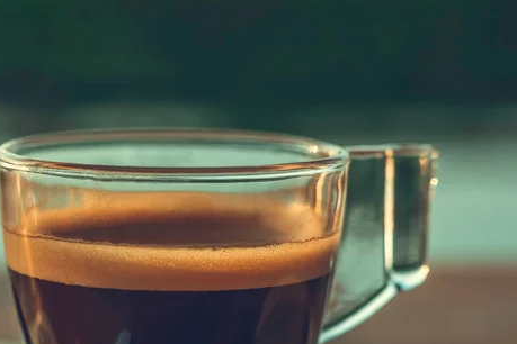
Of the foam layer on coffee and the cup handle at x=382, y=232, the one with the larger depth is the cup handle.
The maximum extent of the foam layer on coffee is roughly 2 inches.
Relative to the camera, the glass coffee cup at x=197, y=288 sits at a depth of 11 inches.
